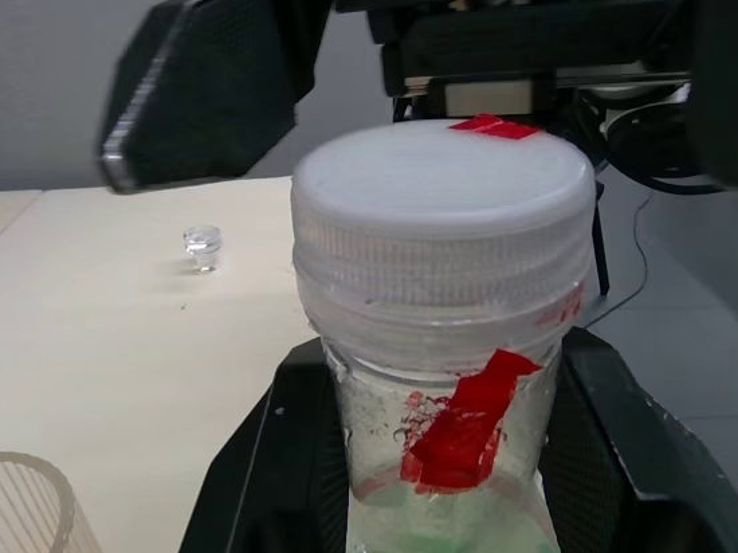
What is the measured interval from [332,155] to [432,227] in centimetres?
2.2

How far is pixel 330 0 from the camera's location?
109 millimetres

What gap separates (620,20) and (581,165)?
0.053 metres

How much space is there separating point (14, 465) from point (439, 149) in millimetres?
157

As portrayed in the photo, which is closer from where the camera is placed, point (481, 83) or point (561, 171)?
point (561, 171)

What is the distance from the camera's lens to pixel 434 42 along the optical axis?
106 mm

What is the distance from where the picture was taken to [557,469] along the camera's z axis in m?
0.071

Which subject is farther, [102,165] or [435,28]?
[435,28]

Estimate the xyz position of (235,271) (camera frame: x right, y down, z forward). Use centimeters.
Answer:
(-10.5, -0.3, 42.3)

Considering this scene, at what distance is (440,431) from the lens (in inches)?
2.52

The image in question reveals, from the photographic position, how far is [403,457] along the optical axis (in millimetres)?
68

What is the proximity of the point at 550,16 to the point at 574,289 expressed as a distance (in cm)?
6.4

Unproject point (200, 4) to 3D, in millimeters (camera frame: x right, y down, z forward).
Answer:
(-22, -36, 71)

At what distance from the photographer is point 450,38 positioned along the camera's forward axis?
0.105 m

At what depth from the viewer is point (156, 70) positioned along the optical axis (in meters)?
0.064

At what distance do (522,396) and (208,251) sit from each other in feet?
1.264

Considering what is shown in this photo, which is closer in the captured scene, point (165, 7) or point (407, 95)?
point (165, 7)

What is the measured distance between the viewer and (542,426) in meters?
0.070

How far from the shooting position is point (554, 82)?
4.13 inches

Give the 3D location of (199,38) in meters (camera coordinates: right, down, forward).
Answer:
(-0.022, -0.031, 0.070)
